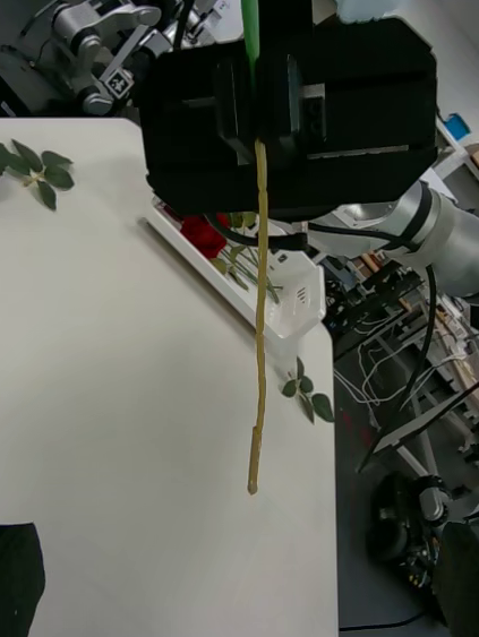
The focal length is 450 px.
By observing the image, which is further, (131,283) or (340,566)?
(340,566)

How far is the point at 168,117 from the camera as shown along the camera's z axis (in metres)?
0.185

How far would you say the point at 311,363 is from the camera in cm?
91.9

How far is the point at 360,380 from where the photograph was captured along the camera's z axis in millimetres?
3594

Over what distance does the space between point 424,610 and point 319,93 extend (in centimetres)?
267.6

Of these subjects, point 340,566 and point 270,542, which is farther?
point 340,566

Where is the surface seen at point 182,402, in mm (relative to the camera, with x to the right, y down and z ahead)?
(-68, 101, 533)

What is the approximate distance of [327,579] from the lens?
528 mm

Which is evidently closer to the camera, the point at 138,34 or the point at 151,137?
the point at 151,137

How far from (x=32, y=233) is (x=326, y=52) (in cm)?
44.6

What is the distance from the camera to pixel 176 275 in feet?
2.353

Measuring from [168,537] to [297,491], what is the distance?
245mm

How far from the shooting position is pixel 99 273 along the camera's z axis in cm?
56.7

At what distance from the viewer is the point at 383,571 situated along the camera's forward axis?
6.985 ft

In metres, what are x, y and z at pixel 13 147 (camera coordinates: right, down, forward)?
(-0.305, -0.231, 0.594)

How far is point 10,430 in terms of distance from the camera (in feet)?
1.149

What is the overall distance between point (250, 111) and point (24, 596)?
0.153 metres
